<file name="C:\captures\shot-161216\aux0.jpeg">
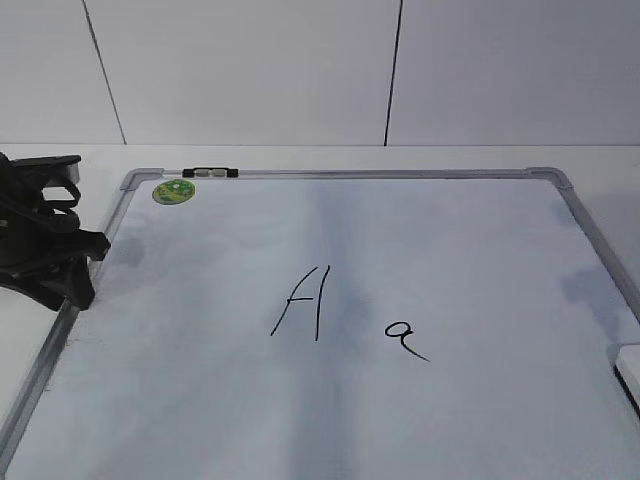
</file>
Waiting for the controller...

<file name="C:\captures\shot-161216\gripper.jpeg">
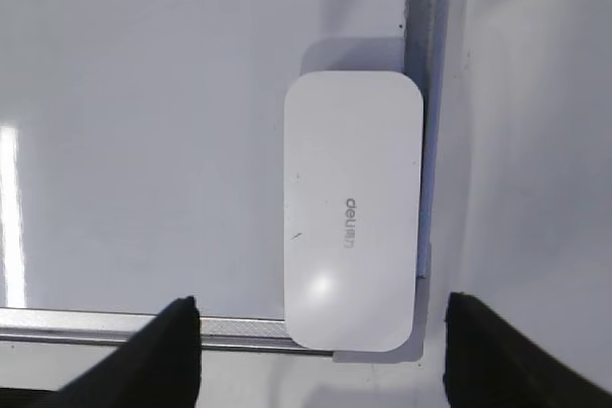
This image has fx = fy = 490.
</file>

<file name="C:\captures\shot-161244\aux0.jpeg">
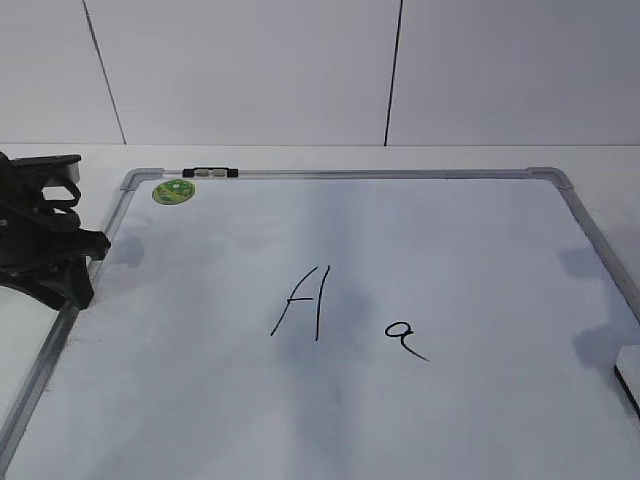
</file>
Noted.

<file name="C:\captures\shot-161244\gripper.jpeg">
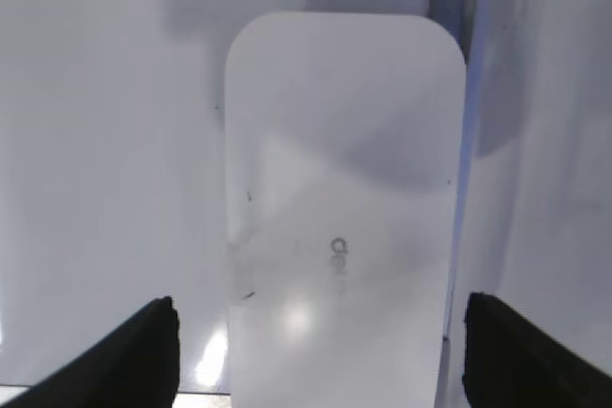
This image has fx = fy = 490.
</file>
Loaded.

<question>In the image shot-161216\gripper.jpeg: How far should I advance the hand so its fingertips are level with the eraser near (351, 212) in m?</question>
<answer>0.104 metres along the approach axis.</answer>
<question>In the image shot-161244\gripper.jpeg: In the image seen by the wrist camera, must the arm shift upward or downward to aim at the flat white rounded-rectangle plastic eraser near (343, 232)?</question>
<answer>Shift up, then it points at the flat white rounded-rectangle plastic eraser near (343, 232).</answer>
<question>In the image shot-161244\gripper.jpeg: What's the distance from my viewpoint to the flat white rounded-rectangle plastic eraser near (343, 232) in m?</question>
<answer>The flat white rounded-rectangle plastic eraser near (343, 232) sits about 0.131 metres away.</answer>
